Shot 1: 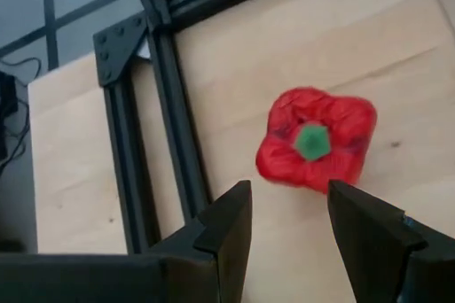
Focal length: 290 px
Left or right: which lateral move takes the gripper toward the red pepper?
right
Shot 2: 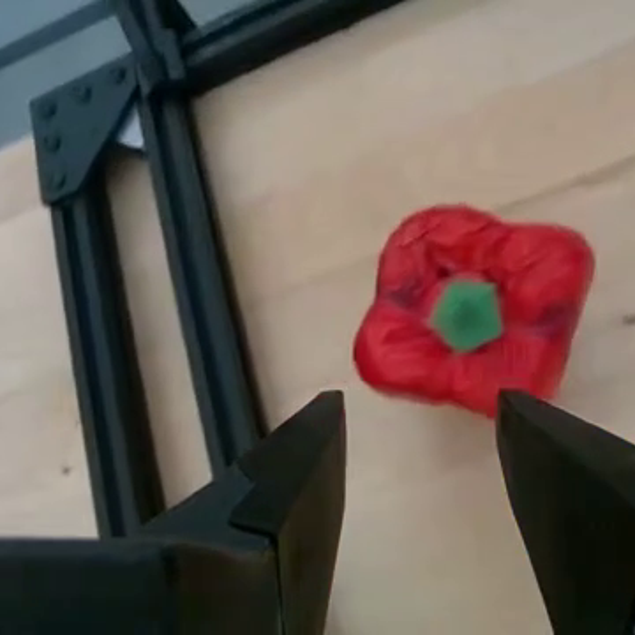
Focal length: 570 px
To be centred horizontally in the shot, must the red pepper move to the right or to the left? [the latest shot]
left
